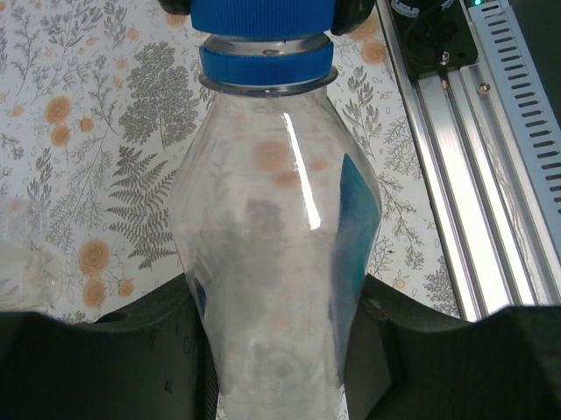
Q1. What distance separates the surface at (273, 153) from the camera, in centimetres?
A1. roughly 7.4 centimeters

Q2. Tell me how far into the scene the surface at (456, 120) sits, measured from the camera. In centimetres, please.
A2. roughly 34.8 centimeters

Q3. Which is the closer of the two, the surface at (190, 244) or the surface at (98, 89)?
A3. the surface at (190, 244)

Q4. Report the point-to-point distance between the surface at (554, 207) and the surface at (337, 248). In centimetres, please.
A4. roughly 33.4 centimeters

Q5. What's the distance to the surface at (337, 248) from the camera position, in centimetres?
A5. roughly 7.9 centimeters

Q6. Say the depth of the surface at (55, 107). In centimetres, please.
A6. roughly 45.8 centimeters

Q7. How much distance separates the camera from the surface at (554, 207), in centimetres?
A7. roughly 31.1 centimeters

